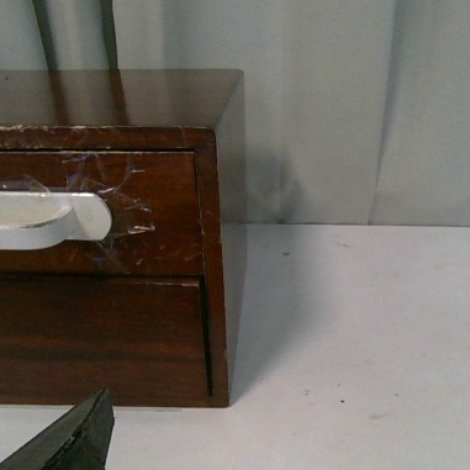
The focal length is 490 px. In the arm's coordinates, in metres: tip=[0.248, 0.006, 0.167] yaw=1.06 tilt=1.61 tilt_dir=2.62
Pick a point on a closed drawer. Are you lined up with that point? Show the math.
Closed drawer: at (160, 185)
Going straight down, the gripper lands: below the image
Error right in the image ≈ -0.067 m
Error up in the image ≈ 0.197 m
Image right, in the arm's axes = (cos(yaw), sin(yaw)) = (cos(1.06), sin(1.06)) = (0.489, 0.872)
Image up, in the arm's axes = (-sin(yaw), cos(yaw)) = (-0.872, 0.489)
Move = error right × image right + error up × image up = -0.067 × (0.489, 0.872) + 0.197 × (-0.872, 0.489) = (-0.205, 0.038) m
Target = tip + move = (0.248, 0.006) + (-0.205, 0.038) = (0.043, 0.044) m
Distance to move = √((-0.205)² + 0.038²) = 0.208 m
Lined up (within 0.02 m)? 0.208 ≥ 0.02, so no
